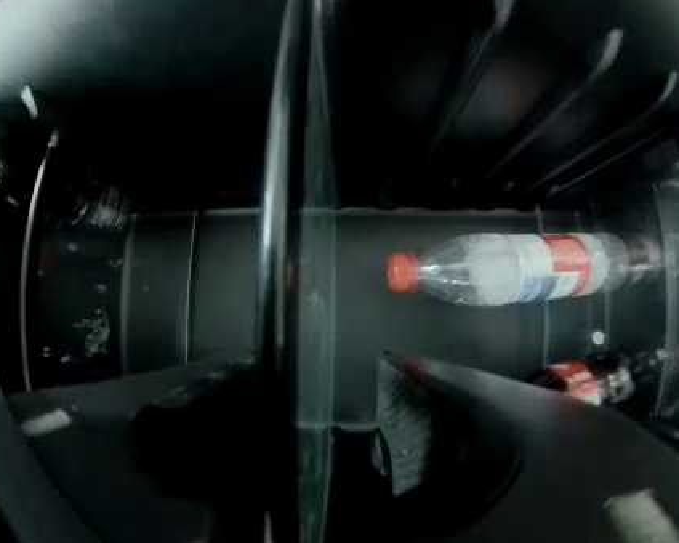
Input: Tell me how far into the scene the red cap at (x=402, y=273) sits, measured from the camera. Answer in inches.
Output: 8.0 inches
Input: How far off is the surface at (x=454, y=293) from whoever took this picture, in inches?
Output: 8.1 inches
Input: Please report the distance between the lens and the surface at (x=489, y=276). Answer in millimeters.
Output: 192 millimeters
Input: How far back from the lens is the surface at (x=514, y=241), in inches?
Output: 7.6 inches
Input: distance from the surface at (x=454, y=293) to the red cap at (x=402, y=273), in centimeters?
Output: 5.0 centimeters
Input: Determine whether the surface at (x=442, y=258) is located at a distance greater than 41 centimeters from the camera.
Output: no
